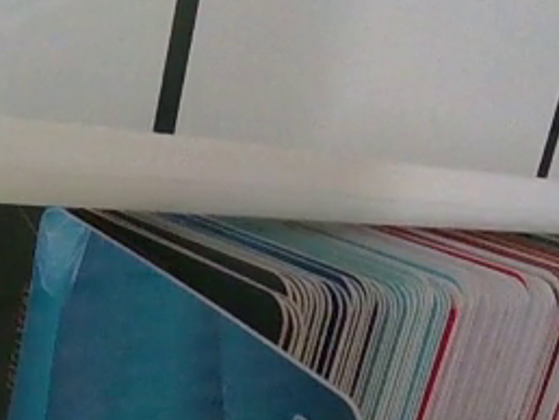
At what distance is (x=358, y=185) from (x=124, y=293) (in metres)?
0.036

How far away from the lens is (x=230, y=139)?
145 mm

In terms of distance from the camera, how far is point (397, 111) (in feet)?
0.546

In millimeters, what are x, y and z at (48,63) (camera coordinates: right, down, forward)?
(-33, -21, 122)

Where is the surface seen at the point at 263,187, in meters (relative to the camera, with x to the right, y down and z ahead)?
(-0.002, -0.002, 0.099)

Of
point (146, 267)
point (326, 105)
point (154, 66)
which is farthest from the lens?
point (326, 105)

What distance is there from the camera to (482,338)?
10.4 centimetres

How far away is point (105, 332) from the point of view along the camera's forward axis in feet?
0.291

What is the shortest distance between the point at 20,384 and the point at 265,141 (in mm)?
65

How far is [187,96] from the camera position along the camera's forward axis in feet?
0.451

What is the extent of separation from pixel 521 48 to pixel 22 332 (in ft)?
0.407

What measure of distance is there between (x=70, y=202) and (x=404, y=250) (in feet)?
0.141

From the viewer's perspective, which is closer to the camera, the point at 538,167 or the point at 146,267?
the point at 146,267

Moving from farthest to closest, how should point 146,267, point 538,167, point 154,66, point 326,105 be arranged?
point 538,167 → point 326,105 → point 154,66 → point 146,267

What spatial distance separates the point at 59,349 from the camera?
9.5 cm

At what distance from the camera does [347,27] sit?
0.155m

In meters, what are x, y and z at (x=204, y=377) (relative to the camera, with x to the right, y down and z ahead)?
(-0.007, 0.016, 0.078)

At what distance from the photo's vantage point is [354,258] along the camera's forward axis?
0.098 m

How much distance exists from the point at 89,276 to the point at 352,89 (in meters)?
0.081

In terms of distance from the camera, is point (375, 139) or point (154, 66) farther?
point (375, 139)

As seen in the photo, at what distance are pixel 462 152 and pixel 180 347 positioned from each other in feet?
0.373

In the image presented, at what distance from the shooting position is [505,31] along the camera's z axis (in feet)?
0.588

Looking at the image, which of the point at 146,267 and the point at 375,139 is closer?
the point at 146,267
